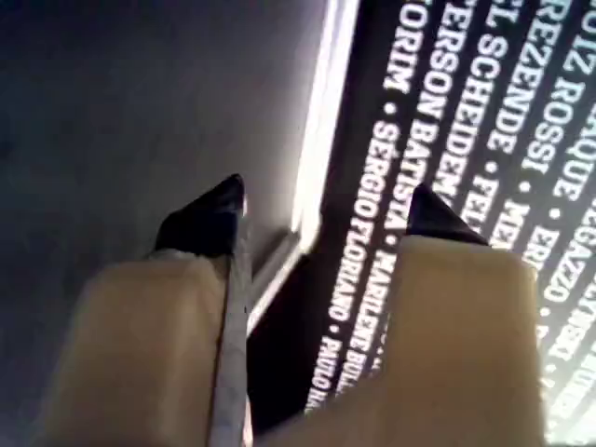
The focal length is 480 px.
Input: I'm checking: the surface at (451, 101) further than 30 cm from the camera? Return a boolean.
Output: true
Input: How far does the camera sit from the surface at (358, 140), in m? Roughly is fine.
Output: about 0.60 m
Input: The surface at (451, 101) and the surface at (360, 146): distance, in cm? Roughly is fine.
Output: about 12 cm
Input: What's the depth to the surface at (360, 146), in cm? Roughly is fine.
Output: about 61 cm
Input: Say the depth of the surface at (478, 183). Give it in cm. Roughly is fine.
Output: about 58 cm
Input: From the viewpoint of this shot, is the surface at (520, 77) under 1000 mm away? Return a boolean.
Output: true
